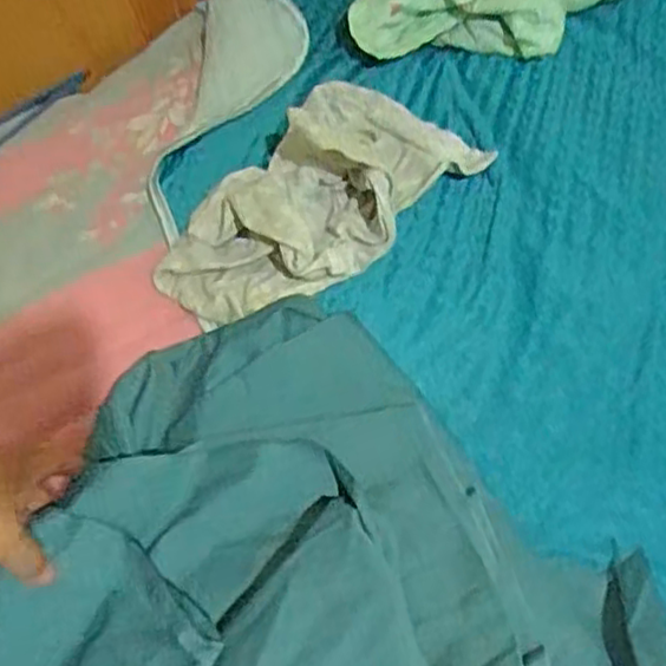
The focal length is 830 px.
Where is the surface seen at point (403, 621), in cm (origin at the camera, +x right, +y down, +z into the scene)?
(3.9, 16.0, 46.2)

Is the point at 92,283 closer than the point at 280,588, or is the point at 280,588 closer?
the point at 280,588

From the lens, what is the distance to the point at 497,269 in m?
0.675

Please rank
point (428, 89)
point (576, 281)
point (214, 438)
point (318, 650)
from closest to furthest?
point (318, 650), point (214, 438), point (576, 281), point (428, 89)

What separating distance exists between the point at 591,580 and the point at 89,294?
48.8cm

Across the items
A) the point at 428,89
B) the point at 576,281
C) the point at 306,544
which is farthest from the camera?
the point at 428,89

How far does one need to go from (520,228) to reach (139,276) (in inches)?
13.41

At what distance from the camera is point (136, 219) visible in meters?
0.803

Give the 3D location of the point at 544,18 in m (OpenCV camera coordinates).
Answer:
(0.222, -0.329, 0.852)

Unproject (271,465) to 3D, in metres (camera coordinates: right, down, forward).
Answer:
(-0.042, 0.091, 0.569)

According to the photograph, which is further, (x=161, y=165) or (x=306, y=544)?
(x=161, y=165)

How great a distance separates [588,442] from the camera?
58.8cm

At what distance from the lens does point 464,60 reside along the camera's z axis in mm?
896

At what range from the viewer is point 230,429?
0.590m

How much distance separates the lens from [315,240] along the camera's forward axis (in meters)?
0.698

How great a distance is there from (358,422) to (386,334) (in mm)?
90

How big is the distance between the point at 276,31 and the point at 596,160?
0.387 m

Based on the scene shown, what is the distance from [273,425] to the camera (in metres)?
0.581

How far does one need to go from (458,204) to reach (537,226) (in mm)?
75

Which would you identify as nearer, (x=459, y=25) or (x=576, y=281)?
(x=576, y=281)

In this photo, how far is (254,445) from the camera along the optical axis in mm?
574

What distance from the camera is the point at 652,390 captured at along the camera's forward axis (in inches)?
23.95

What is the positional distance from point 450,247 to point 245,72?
0.357m
